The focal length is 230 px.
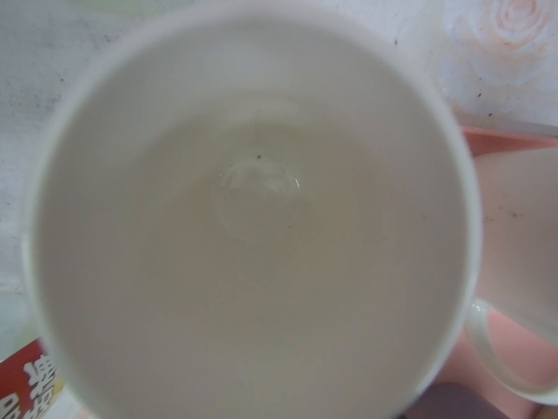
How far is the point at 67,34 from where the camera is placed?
0.396 feet

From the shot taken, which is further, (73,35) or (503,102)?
(503,102)

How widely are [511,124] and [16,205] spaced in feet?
1.013

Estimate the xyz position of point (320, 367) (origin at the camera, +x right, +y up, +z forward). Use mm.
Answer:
(11, -38, 62)

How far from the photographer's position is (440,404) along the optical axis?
16.7cm

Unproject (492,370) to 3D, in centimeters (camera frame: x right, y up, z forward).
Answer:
(11.4, -8.0, 13.1)

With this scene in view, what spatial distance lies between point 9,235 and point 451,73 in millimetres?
281

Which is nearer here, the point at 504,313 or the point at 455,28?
the point at 504,313

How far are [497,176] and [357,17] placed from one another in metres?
0.110

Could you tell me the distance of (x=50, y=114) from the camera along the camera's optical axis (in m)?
0.126

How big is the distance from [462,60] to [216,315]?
0.192 m

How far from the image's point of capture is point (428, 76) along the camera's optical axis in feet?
0.478

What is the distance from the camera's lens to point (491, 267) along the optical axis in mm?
110

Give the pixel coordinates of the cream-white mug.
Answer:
[255,218]

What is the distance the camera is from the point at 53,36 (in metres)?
0.120

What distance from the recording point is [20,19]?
0.117 meters

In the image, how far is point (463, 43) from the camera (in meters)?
0.145

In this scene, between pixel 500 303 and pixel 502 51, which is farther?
pixel 502 51
